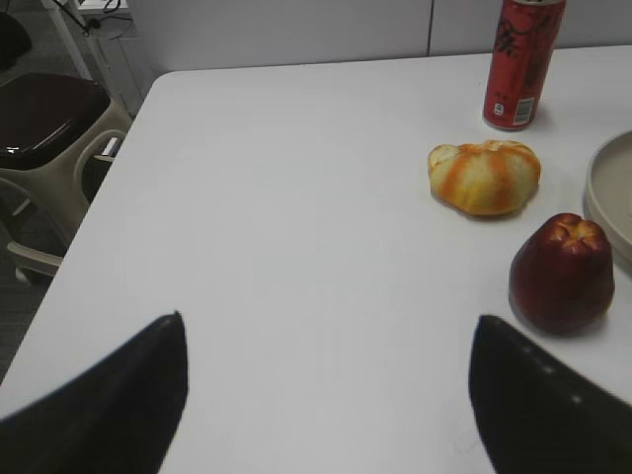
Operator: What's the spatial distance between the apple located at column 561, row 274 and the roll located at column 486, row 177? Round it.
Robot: About 0.12 metres.
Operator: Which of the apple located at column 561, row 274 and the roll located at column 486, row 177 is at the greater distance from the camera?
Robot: The roll.
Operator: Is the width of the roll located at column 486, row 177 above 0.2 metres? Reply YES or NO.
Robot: NO.
